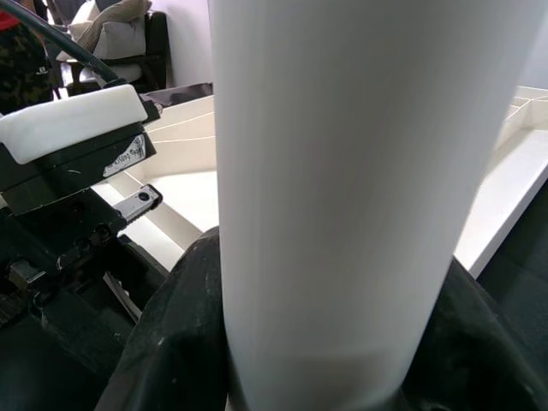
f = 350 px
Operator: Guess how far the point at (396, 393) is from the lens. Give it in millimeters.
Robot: Around 61 mm.
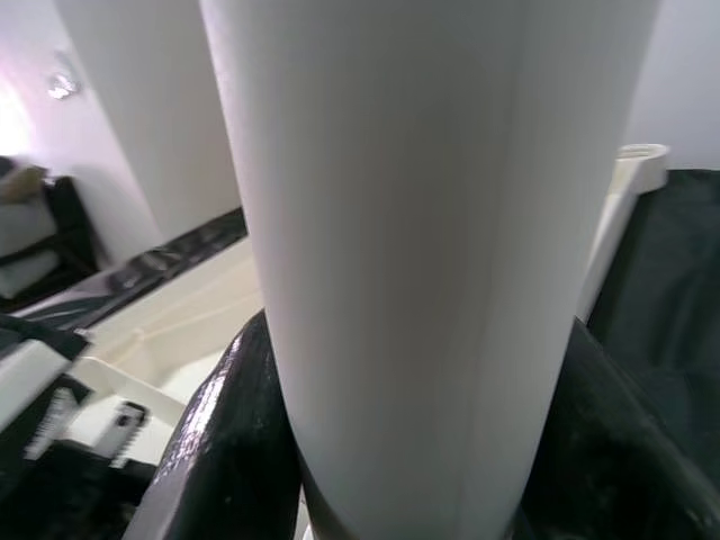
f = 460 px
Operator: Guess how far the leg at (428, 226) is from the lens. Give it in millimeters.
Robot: Around 48 mm.
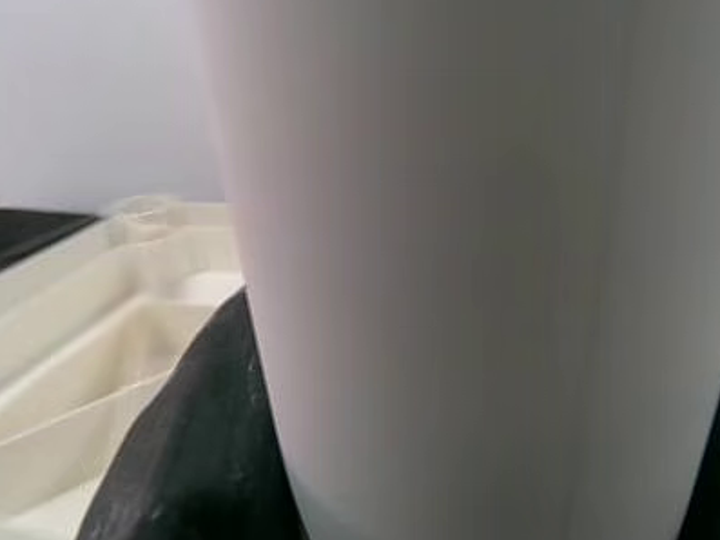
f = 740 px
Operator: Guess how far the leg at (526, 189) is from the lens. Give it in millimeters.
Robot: Around 49 mm.
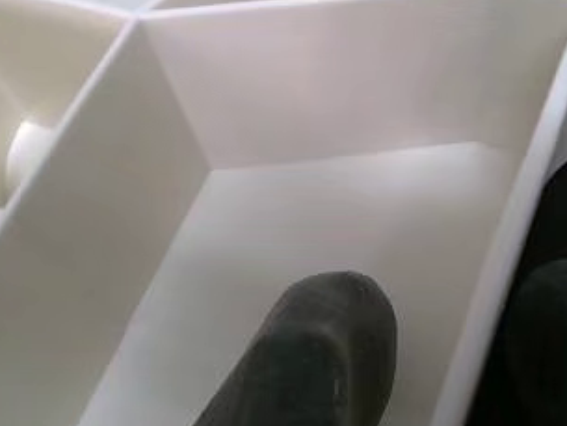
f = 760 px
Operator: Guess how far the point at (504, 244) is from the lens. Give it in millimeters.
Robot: Around 90 mm.
